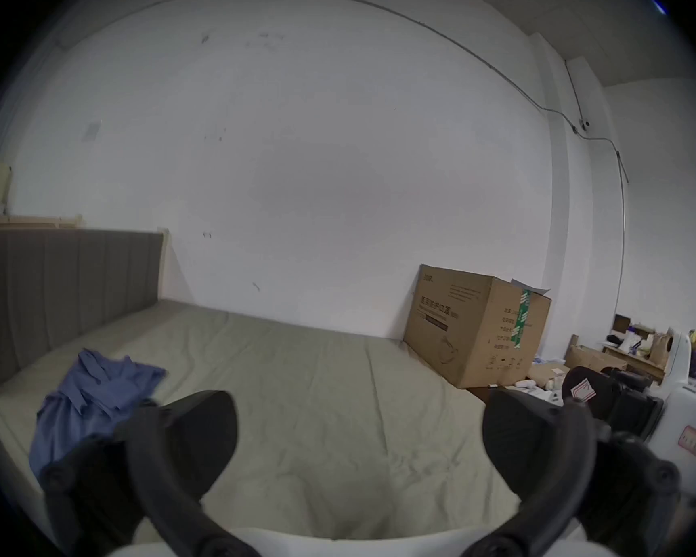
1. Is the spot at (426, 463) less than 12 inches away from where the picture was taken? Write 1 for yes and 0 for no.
0
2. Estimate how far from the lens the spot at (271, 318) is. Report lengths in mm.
I'd say 1232 millimeters.
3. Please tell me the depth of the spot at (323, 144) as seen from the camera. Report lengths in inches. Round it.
46 inches or so.
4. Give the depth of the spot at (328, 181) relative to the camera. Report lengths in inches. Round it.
Estimated at 48 inches.
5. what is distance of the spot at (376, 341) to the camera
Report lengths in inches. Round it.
Looks like 50 inches.
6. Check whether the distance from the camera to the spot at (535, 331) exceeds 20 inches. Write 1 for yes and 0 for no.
1
